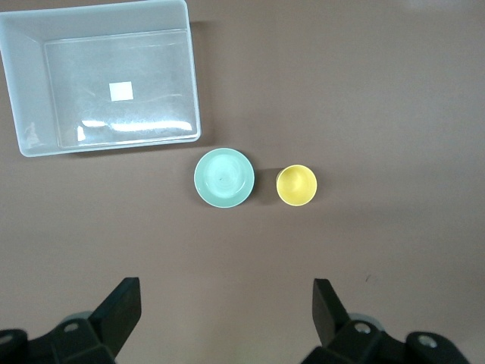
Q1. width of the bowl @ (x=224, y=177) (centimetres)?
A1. About 12.5 centimetres

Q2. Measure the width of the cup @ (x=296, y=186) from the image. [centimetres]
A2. About 8.2 centimetres

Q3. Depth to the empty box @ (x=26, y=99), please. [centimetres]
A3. About 53.6 centimetres

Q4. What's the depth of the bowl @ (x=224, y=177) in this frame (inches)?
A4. About 24.7 inches

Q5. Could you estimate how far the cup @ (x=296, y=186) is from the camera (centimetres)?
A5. About 61.4 centimetres

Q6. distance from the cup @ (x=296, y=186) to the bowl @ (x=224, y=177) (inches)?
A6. About 6.0 inches

